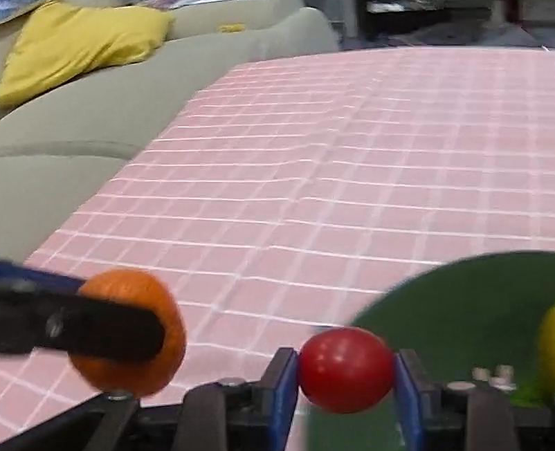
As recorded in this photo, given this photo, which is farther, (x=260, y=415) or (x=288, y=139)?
(x=288, y=139)

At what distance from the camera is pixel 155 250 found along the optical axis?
1.597ft

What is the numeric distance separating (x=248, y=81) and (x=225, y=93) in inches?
2.15

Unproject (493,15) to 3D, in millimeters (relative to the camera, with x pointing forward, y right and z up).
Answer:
(2039, 934, 951)

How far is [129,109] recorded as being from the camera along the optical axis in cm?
91.4

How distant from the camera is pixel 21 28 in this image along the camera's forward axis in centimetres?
130.5

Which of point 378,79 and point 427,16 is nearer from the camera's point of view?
point 378,79

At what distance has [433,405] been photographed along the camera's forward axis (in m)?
0.105

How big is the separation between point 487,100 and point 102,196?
0.509 meters

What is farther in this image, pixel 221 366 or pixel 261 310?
pixel 261 310

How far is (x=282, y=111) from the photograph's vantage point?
73.4 centimetres

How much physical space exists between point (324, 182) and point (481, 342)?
282 mm

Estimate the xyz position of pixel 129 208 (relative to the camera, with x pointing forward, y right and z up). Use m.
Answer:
(0.574, -0.168, 0.020)

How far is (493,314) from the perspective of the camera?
0.863ft

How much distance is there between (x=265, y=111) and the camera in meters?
0.748

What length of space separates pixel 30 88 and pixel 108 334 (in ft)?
4.122

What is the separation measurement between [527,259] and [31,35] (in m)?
1.423

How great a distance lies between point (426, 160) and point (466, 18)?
2.092m

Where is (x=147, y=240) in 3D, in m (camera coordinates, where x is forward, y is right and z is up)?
(0.507, -0.130, -0.014)

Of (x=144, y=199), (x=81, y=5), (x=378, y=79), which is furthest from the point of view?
(x=81, y=5)

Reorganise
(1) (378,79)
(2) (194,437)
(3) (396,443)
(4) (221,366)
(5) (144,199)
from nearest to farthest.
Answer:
(2) (194,437) → (3) (396,443) → (4) (221,366) → (5) (144,199) → (1) (378,79)

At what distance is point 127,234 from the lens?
1.729 ft

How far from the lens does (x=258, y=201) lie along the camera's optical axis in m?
0.522
